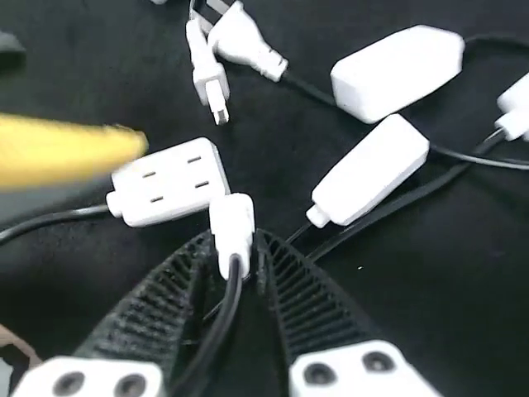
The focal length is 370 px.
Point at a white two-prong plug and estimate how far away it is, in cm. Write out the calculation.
Pixel: (233, 222)
Edge pixels: (214, 238), (252, 235)
Span in pixels = sqrt((252 - 214)^2 + (238 - 235)^2) = 38 px
True span ≈ 1.3 cm
Depth = focal length * true span / span in pixels = 370 * 1.3 / 38 = 12.7 cm
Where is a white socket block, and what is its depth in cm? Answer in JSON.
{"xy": [165, 184], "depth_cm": 16.8}
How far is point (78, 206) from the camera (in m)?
0.19
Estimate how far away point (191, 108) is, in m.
0.19
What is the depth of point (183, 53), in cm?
19.3
